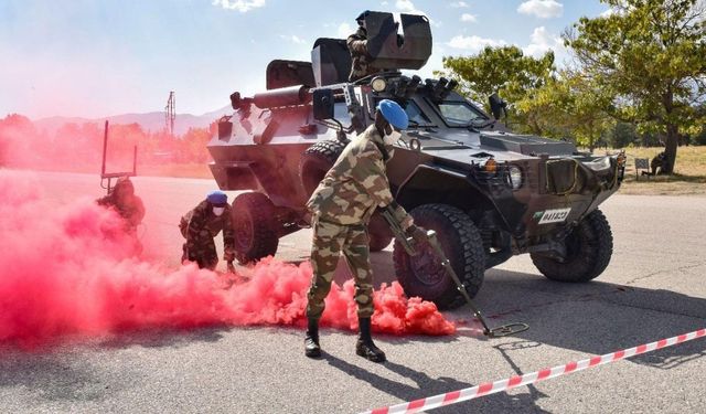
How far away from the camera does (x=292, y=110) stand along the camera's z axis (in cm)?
823

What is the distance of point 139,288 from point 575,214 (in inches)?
152

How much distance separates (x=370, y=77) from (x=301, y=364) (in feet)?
12.8

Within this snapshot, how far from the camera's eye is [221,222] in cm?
720

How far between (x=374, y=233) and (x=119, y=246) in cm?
251

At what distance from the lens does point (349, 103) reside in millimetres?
7242

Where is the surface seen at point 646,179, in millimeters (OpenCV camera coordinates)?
(9185, -862, 23062)

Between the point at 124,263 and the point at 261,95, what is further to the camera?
the point at 261,95

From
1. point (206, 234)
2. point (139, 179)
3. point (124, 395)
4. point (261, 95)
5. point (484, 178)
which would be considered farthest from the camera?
point (139, 179)

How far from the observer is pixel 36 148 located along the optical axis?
36.6ft

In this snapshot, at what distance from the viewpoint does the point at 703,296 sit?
260 inches

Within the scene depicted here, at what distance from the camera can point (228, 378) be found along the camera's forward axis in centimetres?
442

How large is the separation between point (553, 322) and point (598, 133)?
25.1 m

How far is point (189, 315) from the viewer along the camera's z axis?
573 centimetres

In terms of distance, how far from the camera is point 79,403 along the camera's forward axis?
397 cm

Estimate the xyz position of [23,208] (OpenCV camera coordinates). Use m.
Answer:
(-3.17, 0.01, 7.11)

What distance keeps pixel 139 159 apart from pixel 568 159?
40.7 metres

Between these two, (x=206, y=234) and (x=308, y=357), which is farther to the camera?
(x=206, y=234)

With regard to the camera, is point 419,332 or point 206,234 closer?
point 419,332

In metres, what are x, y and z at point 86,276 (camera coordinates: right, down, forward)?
(-2.13, 0.56, 5.90)

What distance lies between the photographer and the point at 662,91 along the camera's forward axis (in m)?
23.5

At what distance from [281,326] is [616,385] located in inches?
100

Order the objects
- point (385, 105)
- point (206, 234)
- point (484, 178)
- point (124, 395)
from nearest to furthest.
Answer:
point (124, 395) < point (385, 105) < point (484, 178) < point (206, 234)
